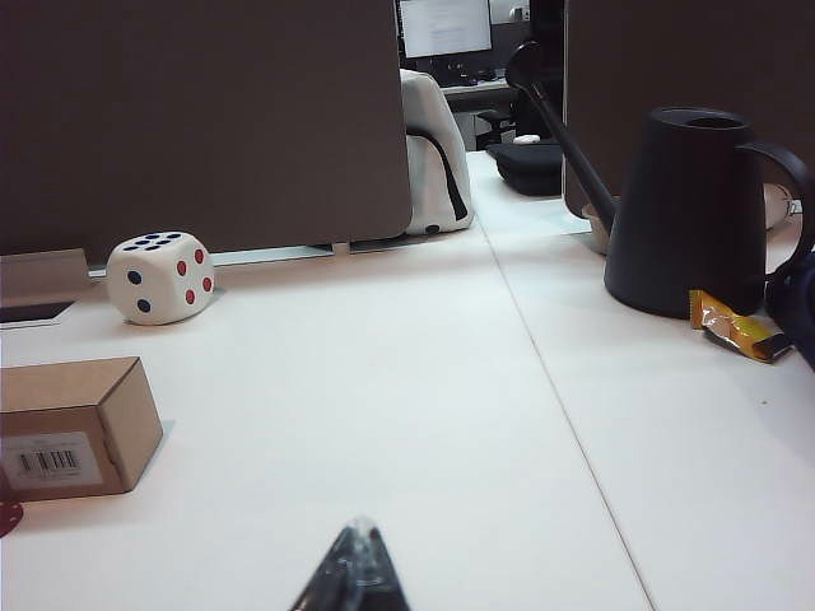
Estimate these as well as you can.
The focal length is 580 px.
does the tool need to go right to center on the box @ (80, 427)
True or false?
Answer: False.
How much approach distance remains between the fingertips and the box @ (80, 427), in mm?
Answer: 199
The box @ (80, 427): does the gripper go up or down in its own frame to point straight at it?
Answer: down
